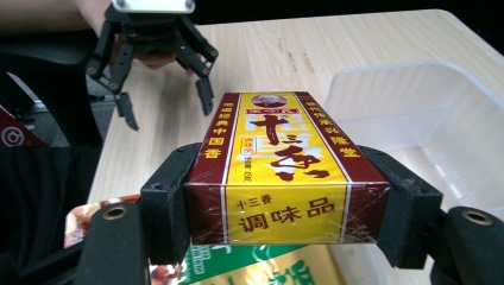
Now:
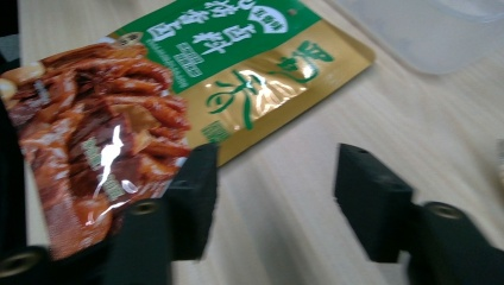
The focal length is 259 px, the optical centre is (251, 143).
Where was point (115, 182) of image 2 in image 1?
out of view
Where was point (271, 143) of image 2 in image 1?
out of view
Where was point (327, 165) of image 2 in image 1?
out of view
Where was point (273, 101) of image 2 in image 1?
out of view
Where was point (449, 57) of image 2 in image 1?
out of view
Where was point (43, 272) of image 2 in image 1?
on the gripper
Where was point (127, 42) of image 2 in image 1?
hidden
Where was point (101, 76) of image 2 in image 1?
hidden
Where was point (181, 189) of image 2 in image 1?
on the gripper
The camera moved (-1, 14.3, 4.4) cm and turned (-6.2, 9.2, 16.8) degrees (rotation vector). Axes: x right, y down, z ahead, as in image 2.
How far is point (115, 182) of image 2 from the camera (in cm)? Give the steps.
Same point in image 1: out of view, so can't triangulate
Estimated depth ≈ 14.2 cm
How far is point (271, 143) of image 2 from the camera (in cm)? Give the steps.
Same point in image 1: out of view, so can't triangulate
Estimated depth ≈ 16.1 cm
